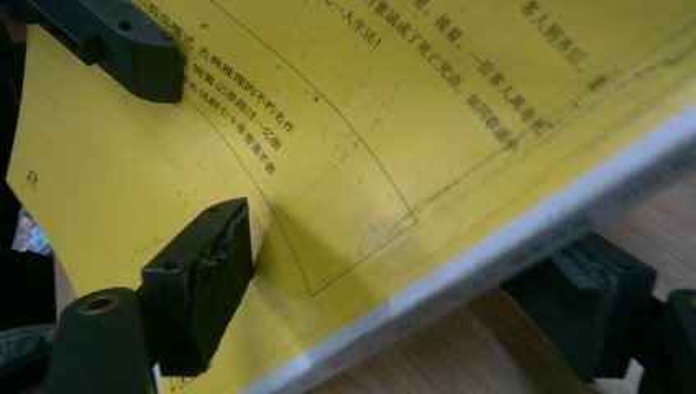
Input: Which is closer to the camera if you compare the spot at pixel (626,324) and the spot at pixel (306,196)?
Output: spot at pixel (626,324)
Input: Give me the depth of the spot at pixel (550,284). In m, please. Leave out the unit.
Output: 0.073
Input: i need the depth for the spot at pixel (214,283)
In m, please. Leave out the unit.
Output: 0.072
